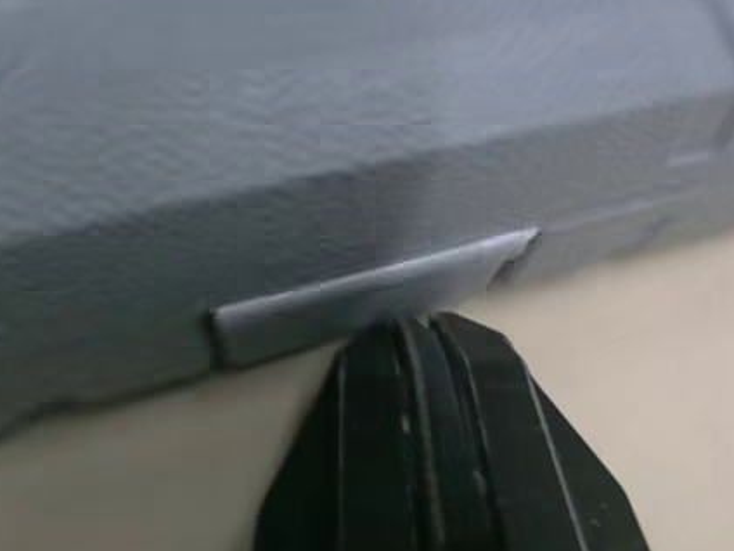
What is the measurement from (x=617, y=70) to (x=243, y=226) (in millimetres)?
41

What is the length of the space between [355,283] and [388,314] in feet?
0.037

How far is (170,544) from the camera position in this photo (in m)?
0.081

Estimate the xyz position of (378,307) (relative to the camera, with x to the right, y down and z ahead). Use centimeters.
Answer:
(0.1, 0.4, 8.5)

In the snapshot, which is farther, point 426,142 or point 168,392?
point 168,392

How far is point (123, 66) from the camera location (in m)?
0.060

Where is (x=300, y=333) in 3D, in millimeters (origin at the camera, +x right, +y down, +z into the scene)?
(-8, 7, 85)

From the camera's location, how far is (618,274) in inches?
4.35

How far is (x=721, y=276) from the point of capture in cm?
11.4

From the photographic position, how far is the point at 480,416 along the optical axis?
68 mm

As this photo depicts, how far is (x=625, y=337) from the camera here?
10.6 centimetres

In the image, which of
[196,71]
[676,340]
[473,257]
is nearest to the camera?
[196,71]

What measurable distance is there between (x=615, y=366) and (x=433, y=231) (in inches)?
1.79

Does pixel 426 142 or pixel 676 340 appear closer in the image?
pixel 426 142

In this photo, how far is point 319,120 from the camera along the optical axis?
0.062m

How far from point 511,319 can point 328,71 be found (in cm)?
5.4

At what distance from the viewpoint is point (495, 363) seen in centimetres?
7.5

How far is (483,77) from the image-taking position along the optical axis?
0.218 ft

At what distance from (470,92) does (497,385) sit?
0.030 metres

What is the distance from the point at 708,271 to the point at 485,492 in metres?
0.074

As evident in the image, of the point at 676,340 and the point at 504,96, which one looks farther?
the point at 676,340

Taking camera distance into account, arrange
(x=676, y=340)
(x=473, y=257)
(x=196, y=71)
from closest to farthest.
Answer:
(x=196, y=71) → (x=473, y=257) → (x=676, y=340)

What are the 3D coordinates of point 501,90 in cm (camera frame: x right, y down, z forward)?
(1.3, -1.8, 6.6)
